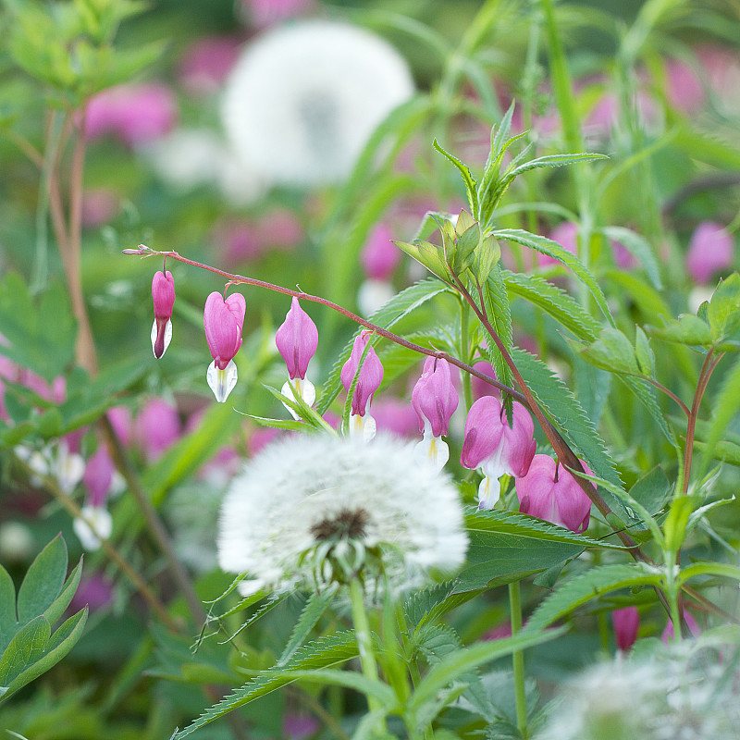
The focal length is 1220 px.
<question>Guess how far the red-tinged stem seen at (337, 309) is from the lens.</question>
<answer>~28.5 cm</answer>
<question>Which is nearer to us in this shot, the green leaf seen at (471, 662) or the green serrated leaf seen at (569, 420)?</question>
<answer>The green leaf</answer>
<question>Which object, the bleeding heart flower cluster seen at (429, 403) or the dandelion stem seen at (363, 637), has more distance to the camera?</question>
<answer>The bleeding heart flower cluster</answer>
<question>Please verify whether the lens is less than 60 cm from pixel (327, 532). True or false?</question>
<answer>True</answer>
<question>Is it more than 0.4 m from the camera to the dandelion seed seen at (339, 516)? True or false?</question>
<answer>False</answer>
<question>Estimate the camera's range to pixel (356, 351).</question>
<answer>~29.0 cm</answer>
